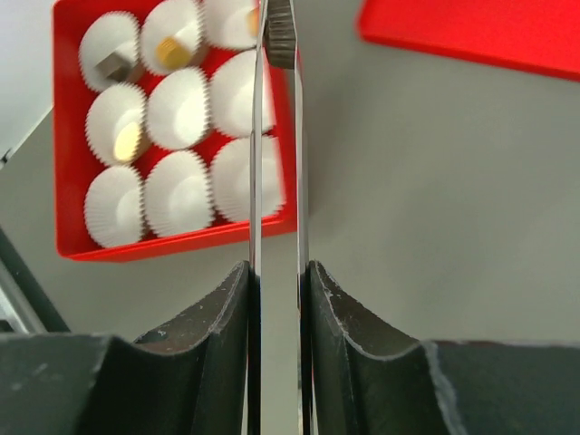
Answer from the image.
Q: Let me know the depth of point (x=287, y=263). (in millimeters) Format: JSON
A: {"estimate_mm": 300}
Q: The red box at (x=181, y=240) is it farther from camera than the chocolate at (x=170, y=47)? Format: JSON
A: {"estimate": false}
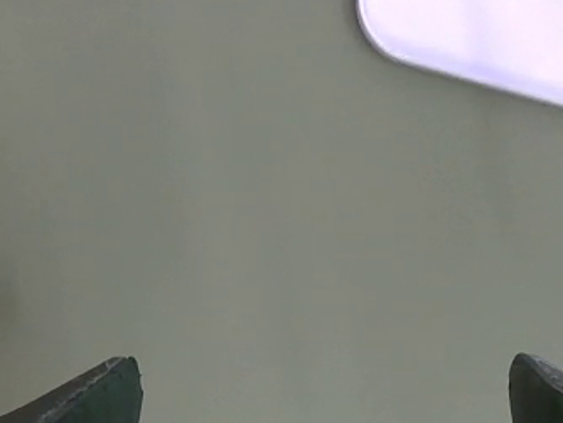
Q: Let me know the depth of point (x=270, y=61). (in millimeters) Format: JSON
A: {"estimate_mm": 412}
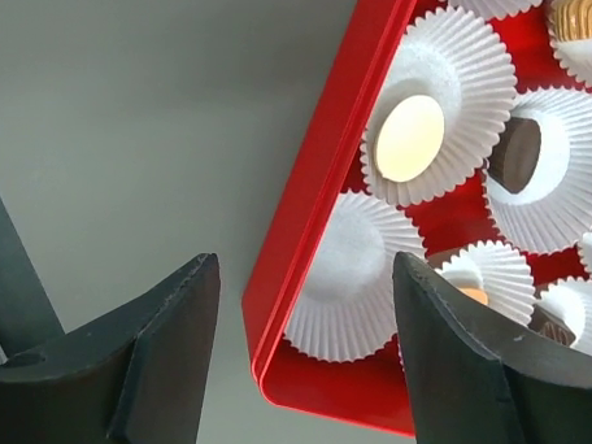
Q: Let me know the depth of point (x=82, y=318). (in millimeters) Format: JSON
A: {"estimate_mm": 240}
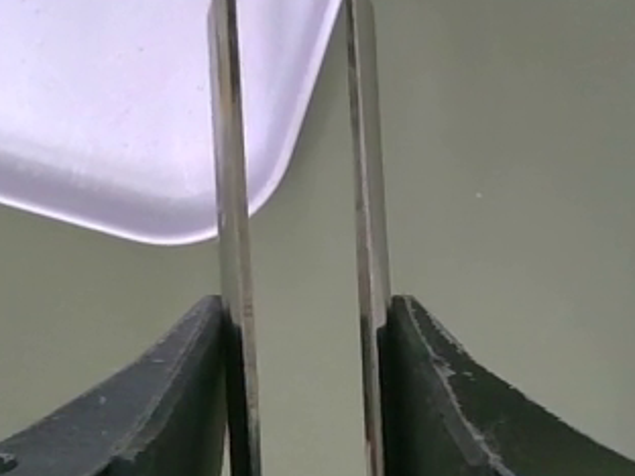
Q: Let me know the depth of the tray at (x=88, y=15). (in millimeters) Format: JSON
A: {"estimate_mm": 211}
